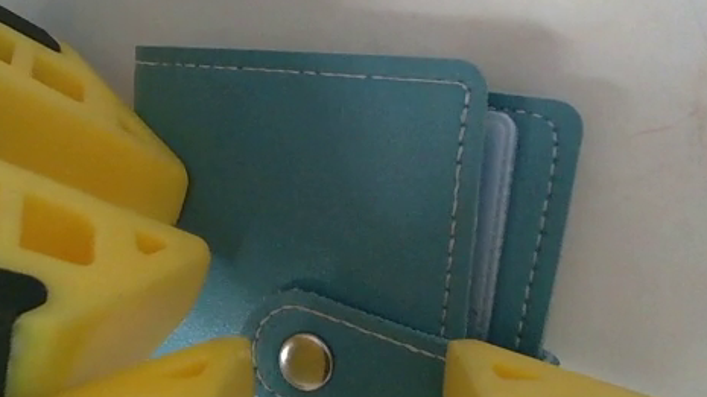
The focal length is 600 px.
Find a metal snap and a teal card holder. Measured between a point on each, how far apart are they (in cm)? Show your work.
Metal snap: at (304, 353), depth ~ 10.4 cm
Teal card holder: at (379, 201), depth ~ 10.1 cm
Gap across the image ~ 3.0 cm
Depth gap = 10.4 - 10.1 = 0.3 cm
Distance = sqrt(gap across the image**2 + depth gap**2) = sqrt(3.0**2 + 0.3**2) = 3.0 cm
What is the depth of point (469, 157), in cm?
9.5
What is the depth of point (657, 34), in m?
0.10
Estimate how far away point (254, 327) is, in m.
0.11
